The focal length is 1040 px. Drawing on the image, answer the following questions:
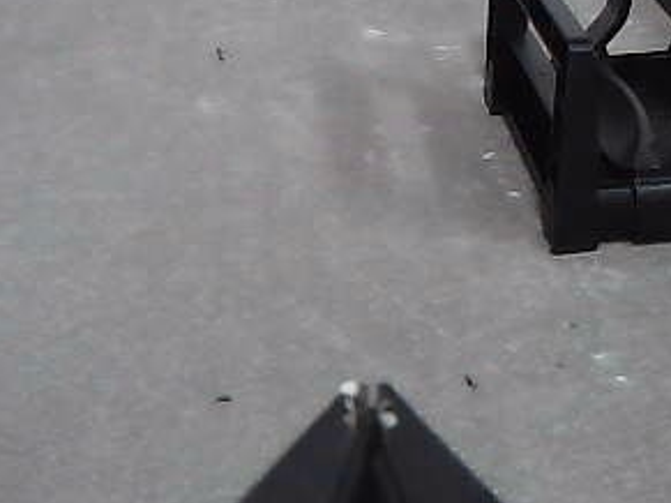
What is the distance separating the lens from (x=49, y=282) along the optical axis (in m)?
0.357

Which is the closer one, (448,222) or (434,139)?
(448,222)

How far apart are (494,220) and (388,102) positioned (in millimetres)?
102

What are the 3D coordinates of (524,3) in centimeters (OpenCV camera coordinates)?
(6.8, -8.9, 37.0)

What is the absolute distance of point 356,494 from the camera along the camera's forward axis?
0.106m

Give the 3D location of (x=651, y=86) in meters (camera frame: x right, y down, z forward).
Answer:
(0.132, -0.069, 0.432)

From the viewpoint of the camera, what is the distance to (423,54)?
0.498 metres

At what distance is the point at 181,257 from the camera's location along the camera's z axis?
1.203ft

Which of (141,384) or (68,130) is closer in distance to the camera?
(141,384)

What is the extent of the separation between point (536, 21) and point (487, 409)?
137mm

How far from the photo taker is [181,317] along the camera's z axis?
0.339 metres

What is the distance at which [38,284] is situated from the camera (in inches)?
14.02

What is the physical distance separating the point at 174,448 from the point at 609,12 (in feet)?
0.838

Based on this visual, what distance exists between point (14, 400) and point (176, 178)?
12.6 cm

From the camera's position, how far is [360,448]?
109 mm

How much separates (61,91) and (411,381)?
251mm

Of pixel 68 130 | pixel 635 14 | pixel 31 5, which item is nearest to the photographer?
pixel 68 130

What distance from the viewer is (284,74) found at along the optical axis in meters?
0.484

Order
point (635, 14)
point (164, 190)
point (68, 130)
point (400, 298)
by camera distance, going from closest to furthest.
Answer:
point (400, 298), point (164, 190), point (68, 130), point (635, 14)

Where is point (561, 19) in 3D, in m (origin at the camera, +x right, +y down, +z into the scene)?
(0.072, -0.074, 0.329)

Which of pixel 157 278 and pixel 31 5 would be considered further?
pixel 31 5

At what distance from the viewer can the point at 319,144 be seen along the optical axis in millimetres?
429

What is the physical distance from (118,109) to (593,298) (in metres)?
0.231
